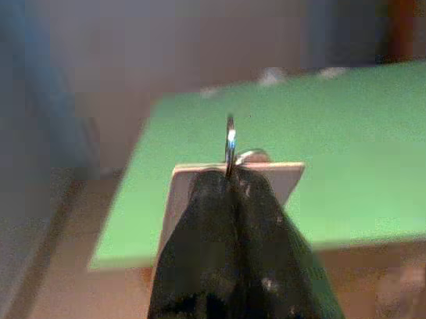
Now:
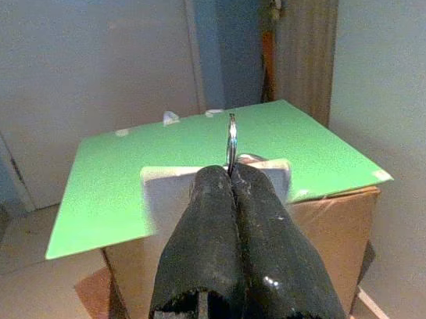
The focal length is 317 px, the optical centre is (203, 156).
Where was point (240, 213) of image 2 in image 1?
on the gripper
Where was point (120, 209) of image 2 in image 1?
hidden
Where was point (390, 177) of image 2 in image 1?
out of view
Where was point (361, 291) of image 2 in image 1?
out of view
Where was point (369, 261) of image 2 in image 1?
out of view
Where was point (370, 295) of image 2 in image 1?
out of view
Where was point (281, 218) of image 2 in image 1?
on the gripper
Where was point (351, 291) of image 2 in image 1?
out of view
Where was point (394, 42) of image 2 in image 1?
out of view
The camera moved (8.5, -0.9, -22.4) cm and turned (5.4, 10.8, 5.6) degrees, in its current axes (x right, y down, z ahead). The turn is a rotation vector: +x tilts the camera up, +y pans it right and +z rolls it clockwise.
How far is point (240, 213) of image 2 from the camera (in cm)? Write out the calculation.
Same point in image 1: it moves with the camera, so can't triangulate
Depth: about 7.3 cm
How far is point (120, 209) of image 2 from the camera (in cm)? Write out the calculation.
Same point in image 1: hidden, so can't triangulate
Depth: about 56.9 cm
